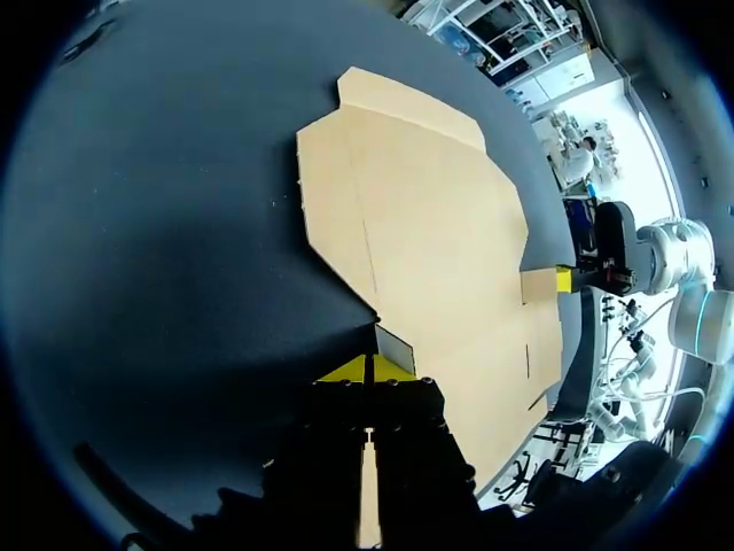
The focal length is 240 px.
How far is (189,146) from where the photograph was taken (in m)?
0.09

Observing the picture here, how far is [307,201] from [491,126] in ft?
1.05

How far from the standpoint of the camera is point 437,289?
154 mm

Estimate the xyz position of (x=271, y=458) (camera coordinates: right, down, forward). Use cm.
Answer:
(-4.8, 9.3, 8.5)

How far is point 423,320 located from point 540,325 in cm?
21.6

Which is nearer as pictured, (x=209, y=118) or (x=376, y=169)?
(x=209, y=118)

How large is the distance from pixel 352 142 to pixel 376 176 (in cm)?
2.7

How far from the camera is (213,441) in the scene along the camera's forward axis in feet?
0.24

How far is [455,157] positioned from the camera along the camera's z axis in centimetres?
19.6

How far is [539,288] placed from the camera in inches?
8.25

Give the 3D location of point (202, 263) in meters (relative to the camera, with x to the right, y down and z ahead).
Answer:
(-0.073, -0.002, 0.088)

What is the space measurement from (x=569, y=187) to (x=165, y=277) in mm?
4389

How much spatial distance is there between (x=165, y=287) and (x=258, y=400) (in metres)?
0.07

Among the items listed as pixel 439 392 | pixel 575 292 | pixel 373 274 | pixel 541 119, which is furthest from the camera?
pixel 541 119

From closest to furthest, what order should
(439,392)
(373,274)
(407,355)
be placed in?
(439,392), (407,355), (373,274)

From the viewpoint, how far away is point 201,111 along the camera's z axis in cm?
8.9

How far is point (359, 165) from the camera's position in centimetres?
13.6

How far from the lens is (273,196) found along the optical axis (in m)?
0.11

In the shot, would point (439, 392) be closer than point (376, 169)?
Yes

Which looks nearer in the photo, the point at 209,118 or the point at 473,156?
the point at 209,118

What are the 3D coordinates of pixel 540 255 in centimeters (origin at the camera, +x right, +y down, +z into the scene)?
(24.6, -2.0, 28.5)

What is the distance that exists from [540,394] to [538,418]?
0.116 ft

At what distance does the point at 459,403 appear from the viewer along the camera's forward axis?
0.497 feet
